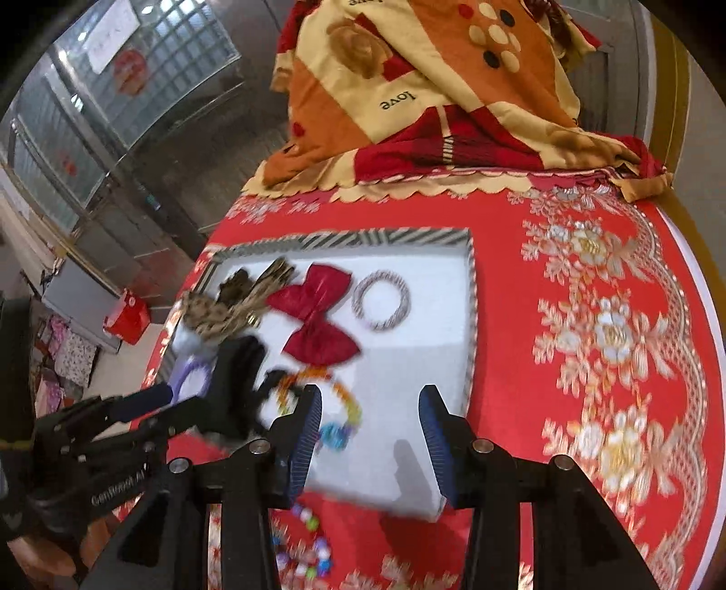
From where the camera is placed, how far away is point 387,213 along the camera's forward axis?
0.33m

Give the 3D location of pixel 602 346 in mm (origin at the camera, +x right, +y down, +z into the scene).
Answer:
(202, 21, 175)

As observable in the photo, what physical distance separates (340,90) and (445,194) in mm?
265

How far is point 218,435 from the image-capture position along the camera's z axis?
213mm

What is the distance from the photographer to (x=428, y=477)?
17.4cm

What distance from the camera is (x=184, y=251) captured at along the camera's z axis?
1.04 metres

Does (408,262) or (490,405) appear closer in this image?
(490,405)

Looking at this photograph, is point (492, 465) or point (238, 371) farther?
point (238, 371)

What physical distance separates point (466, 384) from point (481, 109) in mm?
379

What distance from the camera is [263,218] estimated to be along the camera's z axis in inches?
16.35

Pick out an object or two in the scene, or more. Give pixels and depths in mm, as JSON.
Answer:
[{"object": "red floral cloth", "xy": [590, 341], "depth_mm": 183}]

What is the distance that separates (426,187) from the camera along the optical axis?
1.078ft

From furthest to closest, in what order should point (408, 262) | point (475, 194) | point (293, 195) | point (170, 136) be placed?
point (170, 136) → point (293, 195) → point (475, 194) → point (408, 262)

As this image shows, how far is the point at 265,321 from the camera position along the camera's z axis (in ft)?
0.96

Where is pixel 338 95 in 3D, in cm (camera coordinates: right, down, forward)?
(-4.6, -37.8, 35.1)

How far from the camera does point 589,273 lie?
0.21 meters

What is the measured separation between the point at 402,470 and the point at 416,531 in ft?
0.17

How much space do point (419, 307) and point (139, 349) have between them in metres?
2.47
